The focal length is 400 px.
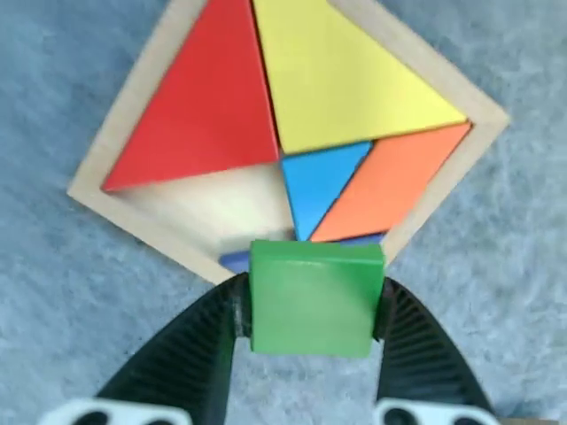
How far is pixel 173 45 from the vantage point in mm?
135

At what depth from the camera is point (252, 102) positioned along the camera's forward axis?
0.142 metres

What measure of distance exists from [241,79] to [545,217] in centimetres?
13.6

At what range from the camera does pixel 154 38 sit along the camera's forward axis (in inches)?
5.33

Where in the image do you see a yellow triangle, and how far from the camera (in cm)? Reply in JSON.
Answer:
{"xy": [341, 80], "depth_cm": 14.0}

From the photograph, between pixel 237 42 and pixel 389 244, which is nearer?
pixel 237 42

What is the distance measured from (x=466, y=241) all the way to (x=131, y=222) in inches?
5.44

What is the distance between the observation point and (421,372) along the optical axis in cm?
8.7

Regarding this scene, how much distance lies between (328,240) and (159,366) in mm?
90

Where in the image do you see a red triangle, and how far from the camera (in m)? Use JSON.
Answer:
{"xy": [207, 106], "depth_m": 0.142}

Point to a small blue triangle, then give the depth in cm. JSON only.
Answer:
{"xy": [319, 181], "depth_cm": 15.3}

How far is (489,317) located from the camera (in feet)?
0.601

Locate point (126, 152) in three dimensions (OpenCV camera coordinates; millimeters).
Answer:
(-62, -22, 147)

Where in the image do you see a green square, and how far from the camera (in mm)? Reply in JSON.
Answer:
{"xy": [309, 275], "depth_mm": 108}

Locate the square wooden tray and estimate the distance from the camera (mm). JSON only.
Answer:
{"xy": [168, 237], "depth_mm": 160}

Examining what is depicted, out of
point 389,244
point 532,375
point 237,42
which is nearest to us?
point 237,42

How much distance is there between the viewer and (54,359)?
0.183 meters

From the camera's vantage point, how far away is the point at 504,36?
5.74 inches

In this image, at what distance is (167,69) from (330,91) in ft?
0.185

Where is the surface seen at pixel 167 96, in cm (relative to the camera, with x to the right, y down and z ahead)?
(-4.4, -4.1, 14.0)

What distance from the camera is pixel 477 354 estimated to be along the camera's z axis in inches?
7.46

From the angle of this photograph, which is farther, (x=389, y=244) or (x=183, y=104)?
(x=389, y=244)
